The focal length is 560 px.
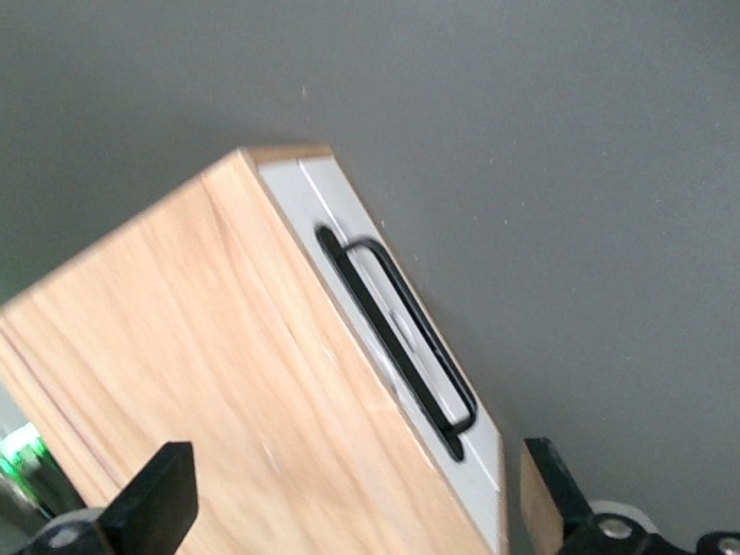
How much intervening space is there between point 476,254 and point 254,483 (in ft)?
0.948

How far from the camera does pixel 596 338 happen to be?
0.539 metres

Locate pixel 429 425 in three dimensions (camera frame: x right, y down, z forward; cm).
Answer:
(4.3, 10.7, 40.5)

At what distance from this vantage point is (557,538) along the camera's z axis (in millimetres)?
117

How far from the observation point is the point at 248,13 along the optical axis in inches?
20.99

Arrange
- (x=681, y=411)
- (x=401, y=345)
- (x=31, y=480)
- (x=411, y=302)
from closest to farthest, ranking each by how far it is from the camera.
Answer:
(x=411, y=302) → (x=401, y=345) → (x=681, y=411) → (x=31, y=480)

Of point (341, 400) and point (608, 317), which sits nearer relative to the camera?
point (341, 400)

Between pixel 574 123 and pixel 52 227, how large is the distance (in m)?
0.564

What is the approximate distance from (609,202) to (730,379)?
0.692 ft

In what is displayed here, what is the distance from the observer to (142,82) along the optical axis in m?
0.573

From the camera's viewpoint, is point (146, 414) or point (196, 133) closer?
point (146, 414)

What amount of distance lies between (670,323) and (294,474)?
37.4 cm

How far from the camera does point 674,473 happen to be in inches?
21.92

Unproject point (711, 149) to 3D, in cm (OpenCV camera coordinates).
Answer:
(30.4, -11.4, 47.9)

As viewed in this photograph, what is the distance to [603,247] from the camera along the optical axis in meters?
0.518

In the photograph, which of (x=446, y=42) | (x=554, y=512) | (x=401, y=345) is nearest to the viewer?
(x=554, y=512)

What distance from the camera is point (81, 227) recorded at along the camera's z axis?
0.627m

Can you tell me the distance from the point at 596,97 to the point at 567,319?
0.689ft

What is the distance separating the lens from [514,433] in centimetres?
58.0

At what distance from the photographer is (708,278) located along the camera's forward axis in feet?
1.656

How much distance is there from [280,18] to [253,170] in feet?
0.830

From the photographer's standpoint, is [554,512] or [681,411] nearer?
[554,512]

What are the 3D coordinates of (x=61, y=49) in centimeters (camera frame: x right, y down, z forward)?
(-31.8, -23.5, 58.1)
